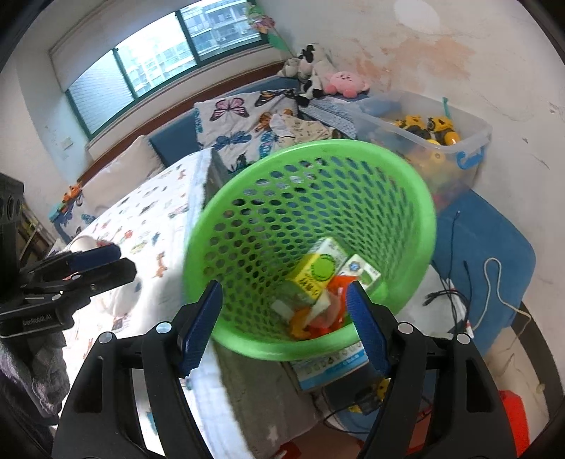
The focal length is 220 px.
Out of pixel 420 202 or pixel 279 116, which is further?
pixel 279 116

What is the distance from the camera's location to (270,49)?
1479 millimetres

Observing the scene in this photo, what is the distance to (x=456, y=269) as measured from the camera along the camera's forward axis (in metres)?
0.403

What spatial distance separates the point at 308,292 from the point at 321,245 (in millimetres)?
81

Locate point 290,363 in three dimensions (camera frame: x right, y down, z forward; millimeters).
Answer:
(12, 256, 352)

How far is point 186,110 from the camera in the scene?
1.277 m

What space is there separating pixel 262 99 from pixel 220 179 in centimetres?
79.3

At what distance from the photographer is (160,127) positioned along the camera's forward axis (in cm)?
121.9

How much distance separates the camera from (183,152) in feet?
3.826

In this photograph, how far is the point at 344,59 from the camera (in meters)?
0.863

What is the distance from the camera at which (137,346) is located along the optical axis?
0.062 metres

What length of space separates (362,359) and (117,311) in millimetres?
414

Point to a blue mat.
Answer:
(494, 240)

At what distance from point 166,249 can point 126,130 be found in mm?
1952

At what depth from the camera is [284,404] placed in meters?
0.216

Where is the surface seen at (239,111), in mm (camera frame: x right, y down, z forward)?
(-245, -633, 1051)

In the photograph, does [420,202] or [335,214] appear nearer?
[420,202]

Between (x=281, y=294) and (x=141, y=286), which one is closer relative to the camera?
(x=141, y=286)

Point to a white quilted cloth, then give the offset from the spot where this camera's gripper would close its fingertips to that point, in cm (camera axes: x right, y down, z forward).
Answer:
[154, 211], offset (-27.6, -7.1, 27.4)

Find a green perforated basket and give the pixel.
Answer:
(416, 197)
